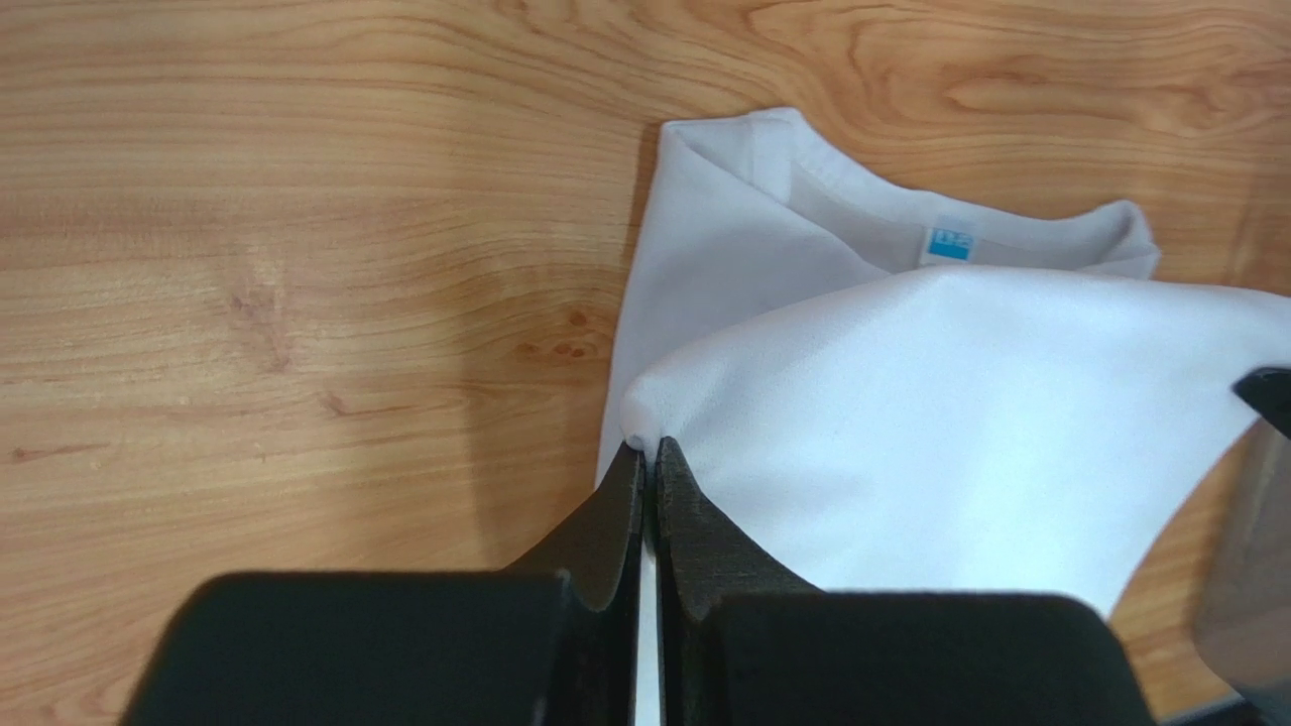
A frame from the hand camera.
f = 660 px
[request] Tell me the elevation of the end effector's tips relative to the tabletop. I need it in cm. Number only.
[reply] 7.6
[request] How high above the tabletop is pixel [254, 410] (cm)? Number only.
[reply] 0.0
